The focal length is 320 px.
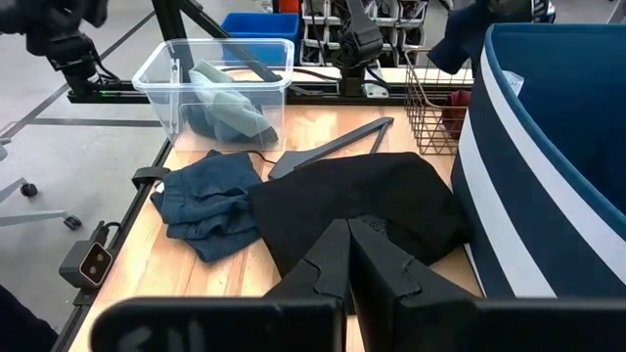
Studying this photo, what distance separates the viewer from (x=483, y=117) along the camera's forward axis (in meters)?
0.348

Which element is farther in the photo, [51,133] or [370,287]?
[51,133]

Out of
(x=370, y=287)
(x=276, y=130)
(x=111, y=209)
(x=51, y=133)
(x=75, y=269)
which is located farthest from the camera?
(x=51, y=133)

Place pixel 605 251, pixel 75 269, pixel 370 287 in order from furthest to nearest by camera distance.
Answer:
1. pixel 75 269
2. pixel 605 251
3. pixel 370 287

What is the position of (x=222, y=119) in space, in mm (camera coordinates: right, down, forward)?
(-162, -103, 555)

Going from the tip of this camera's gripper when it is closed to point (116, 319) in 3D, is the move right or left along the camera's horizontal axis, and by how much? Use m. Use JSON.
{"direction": "left", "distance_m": 0.033}

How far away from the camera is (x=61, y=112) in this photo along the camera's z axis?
221.9cm

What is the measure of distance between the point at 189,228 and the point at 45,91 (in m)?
2.883

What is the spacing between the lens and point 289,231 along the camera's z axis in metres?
0.398

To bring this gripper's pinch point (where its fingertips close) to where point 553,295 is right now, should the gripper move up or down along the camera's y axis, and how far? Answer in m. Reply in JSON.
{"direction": "down", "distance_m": 0.076}

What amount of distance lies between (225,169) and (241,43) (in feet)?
0.933

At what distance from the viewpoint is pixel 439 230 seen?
400 millimetres

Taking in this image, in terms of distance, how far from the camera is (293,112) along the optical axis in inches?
27.83

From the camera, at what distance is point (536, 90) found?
1.346ft

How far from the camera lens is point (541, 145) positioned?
23.3 cm

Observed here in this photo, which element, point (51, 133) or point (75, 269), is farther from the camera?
point (51, 133)

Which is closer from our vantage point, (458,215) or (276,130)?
(458,215)

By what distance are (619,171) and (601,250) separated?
369 mm

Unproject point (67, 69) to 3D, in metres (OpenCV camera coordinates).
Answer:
(-0.532, -0.233, 0.670)

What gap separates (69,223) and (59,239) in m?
0.084

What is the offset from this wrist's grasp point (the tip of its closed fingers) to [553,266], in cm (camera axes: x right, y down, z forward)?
(17.6, 5.0, 13.5)

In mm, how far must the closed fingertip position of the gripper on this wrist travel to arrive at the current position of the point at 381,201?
361

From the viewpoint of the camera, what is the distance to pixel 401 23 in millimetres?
2143

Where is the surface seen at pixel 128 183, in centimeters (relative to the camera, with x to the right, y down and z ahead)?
(-101.1, 2.7, 170.4)

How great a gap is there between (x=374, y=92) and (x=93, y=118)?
221.1 cm

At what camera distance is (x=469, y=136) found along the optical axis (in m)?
0.405

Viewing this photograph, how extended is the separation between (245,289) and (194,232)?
0.360 ft
